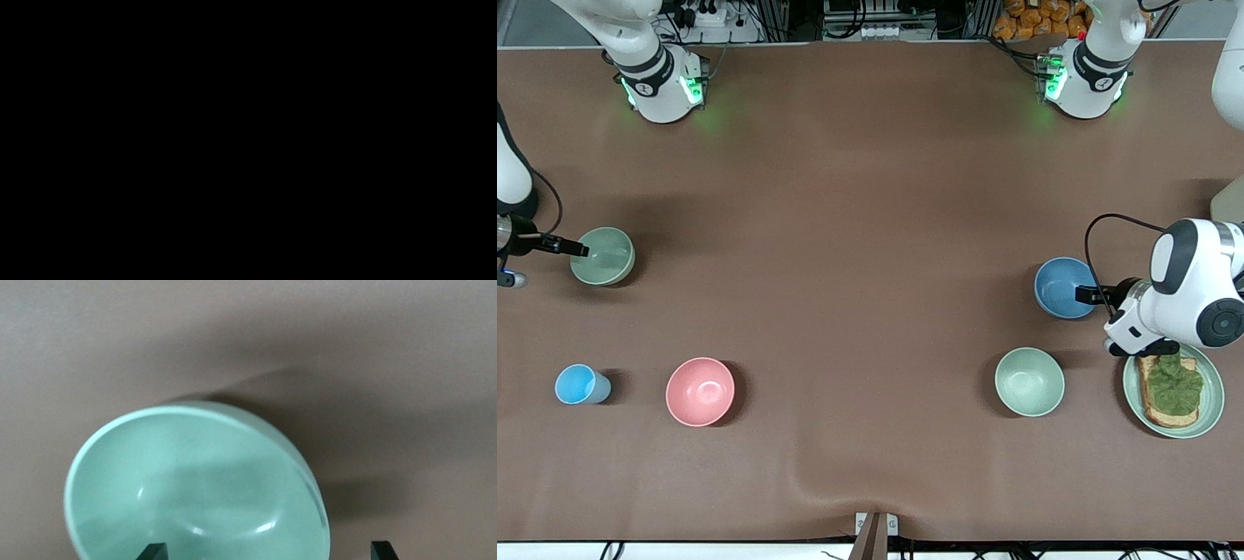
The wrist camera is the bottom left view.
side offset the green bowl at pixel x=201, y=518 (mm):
left 49
